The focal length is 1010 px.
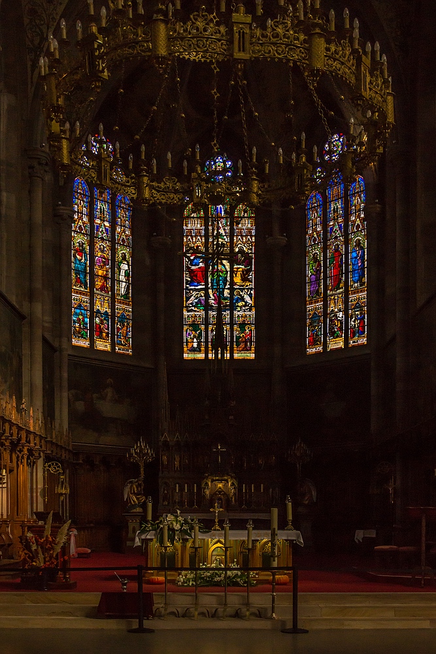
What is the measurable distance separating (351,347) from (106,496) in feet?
25.2

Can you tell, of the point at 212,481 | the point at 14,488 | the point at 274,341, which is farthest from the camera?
the point at 274,341

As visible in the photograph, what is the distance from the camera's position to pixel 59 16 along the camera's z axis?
23.8 m

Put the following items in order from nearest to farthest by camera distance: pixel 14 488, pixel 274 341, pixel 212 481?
pixel 14 488
pixel 212 481
pixel 274 341

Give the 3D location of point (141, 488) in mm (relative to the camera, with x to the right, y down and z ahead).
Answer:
(-1933, 4089, 25609)

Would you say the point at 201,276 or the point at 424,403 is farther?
the point at 201,276

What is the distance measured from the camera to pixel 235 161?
1209 inches

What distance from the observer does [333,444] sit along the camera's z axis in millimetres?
27234

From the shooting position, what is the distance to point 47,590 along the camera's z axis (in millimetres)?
14289

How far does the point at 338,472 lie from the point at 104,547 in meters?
6.42

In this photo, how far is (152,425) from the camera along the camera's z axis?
28.5 m

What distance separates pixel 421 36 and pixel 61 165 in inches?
479

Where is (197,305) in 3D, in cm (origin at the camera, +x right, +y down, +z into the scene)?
(-61, -62, 2972)

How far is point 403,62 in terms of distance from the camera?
23.7m

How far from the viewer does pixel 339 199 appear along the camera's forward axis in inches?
1128

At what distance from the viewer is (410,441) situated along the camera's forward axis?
68.6ft

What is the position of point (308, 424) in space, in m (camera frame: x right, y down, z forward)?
(2.50, 2.69, 28.05)

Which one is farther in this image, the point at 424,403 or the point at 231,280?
the point at 231,280

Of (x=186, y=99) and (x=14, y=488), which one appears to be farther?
(x=186, y=99)

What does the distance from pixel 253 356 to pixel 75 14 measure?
10.8m

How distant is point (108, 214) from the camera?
29078mm

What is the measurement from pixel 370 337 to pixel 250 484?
5008 mm

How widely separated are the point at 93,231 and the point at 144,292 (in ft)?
7.67
